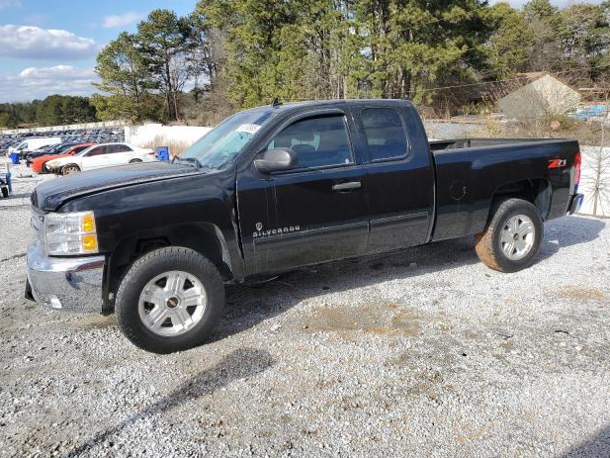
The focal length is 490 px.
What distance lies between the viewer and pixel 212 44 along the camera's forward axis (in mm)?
57952

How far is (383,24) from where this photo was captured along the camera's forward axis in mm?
32058

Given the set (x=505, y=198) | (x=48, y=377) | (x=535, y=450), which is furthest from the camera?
(x=505, y=198)

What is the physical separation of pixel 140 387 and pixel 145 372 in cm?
20

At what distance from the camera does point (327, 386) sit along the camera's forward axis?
332 cm

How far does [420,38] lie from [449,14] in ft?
7.26

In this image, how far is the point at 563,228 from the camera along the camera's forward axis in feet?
24.7

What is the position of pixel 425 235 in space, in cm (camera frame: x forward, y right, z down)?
(488, 120, 7)

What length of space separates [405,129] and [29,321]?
401 cm

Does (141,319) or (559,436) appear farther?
(141,319)

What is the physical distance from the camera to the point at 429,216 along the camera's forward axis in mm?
4822

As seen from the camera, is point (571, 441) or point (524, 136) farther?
point (524, 136)

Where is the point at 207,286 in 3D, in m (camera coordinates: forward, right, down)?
(3.83, -0.76, 0.45)

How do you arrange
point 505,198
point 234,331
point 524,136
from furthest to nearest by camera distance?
point 524,136 → point 505,198 → point 234,331

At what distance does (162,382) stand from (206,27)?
6375 cm

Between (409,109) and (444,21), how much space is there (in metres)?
31.3

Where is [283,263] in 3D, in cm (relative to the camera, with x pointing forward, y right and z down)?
(428, -19, 30)

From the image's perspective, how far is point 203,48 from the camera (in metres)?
62.0

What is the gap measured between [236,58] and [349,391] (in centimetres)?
4613

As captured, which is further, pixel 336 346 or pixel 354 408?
pixel 336 346

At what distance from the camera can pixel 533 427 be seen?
2841mm

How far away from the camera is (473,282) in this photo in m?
5.22

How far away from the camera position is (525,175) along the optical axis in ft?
17.5
